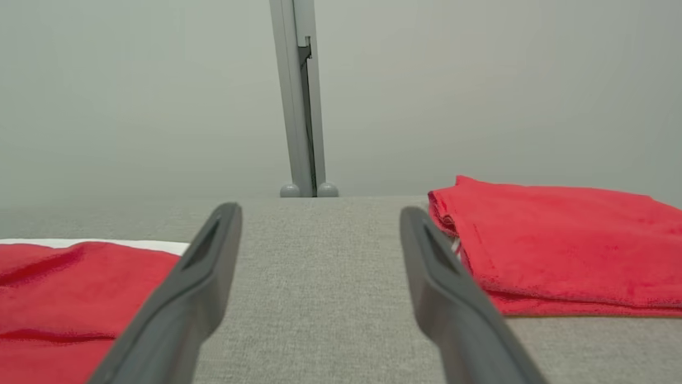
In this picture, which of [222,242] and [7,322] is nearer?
[222,242]

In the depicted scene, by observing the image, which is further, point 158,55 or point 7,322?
point 158,55

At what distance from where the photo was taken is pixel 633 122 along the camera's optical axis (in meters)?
0.654

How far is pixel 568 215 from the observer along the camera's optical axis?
1.091 ft

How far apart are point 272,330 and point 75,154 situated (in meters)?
0.703

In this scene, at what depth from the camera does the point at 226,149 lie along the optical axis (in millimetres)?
727

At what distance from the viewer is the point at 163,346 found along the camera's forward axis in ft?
0.214

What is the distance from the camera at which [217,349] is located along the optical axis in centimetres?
24.8

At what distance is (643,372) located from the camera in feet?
0.748

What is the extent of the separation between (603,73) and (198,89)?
2.117 feet

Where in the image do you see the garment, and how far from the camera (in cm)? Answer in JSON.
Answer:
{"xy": [15, 323], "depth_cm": 22.0}

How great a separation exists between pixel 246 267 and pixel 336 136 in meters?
0.419

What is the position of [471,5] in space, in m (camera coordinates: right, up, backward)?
(0.190, 0.273, -0.593)

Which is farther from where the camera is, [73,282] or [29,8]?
[29,8]

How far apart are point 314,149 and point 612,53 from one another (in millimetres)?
484

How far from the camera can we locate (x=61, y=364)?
0.205 m

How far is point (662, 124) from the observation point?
651 millimetres

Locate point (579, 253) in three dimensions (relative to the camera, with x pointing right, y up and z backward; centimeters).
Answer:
(16.8, -4.4, -28.9)
